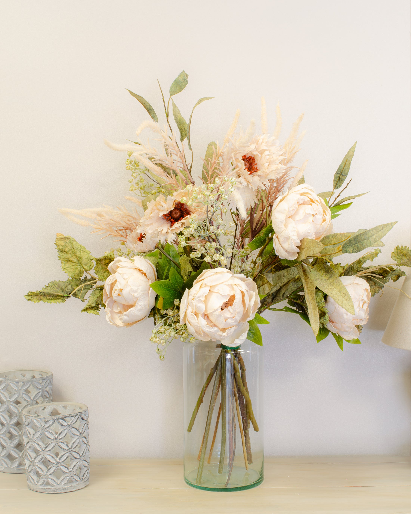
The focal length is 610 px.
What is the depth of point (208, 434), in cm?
107.2
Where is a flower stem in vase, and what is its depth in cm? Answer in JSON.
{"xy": [209, 422], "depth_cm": 106.8}
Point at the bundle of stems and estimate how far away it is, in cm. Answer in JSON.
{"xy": [227, 410], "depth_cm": 106.0}
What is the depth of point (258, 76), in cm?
125.5
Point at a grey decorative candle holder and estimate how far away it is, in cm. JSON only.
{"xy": [56, 447], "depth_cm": 105.3}
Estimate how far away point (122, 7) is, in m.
1.24
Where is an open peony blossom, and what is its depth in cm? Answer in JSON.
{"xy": [220, 307], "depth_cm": 90.0}
